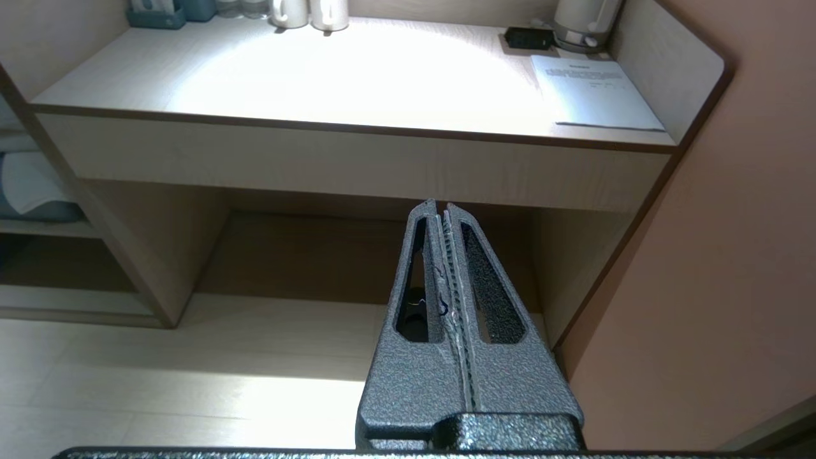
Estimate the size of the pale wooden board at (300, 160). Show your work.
True span: about 112.1 cm
Edges: (57, 145), (653, 183)
Apparent span = sqrt((653 - 57)^2 + (183 - 145)^2) = 597 px
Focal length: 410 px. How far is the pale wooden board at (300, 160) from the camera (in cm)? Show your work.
Distance = focal length * true span / apparent span = 410 * 112.1 / 597 = 77.0 cm
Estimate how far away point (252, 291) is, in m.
1.359
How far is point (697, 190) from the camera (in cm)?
67.4
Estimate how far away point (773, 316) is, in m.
0.523
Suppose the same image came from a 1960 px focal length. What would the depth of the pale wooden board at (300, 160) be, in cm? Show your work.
Distance = focal length * true span / apparent span = 1960 * 112.1 / 597 = 368.0 cm
